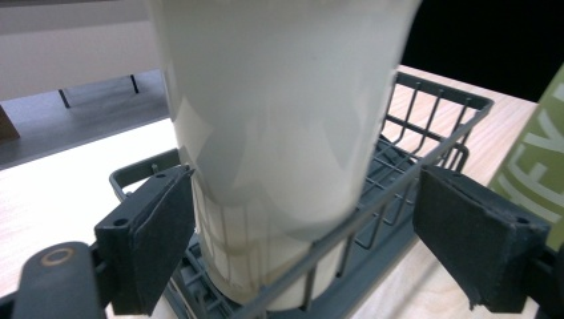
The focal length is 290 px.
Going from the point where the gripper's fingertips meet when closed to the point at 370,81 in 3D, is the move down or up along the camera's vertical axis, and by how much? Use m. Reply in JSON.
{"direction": "up", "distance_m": 0.030}

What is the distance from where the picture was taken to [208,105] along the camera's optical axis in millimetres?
84

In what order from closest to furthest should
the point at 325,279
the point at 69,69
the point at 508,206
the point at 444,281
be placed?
the point at 508,206
the point at 325,279
the point at 444,281
the point at 69,69

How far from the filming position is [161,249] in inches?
2.82

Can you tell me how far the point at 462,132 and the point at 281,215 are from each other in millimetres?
138

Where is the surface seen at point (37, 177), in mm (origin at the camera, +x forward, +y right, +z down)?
(289, -247, 18)

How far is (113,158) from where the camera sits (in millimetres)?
316

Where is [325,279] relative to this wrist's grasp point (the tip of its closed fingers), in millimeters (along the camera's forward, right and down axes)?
(25, 11, 50)

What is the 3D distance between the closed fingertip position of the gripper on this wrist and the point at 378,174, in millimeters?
157

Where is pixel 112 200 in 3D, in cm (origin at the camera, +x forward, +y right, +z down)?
(26.3, -15.6, 3.7)

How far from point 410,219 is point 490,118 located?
28.8cm

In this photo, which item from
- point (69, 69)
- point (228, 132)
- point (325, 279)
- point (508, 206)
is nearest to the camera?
point (508, 206)

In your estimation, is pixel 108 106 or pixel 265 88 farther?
pixel 108 106

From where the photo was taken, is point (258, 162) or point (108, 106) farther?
point (108, 106)

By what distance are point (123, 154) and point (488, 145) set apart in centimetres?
43.5

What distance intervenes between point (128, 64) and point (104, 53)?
0.12 metres

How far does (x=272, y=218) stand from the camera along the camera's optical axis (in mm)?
101

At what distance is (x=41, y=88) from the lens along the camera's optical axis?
1.24 meters

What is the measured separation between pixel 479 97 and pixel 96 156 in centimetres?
37.0

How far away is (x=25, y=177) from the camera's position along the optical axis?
11.36 inches

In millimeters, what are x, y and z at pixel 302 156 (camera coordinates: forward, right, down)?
(89, 6, -1)

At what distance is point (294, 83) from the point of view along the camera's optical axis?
7.6 centimetres

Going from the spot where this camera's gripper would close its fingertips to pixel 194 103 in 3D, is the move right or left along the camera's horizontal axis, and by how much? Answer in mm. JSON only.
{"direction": "left", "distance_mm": 36}

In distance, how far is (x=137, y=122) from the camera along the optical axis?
5.611 ft

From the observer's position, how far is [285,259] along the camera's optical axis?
0.11 m

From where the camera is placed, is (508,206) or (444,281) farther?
(444,281)

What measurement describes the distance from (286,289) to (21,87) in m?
1.58
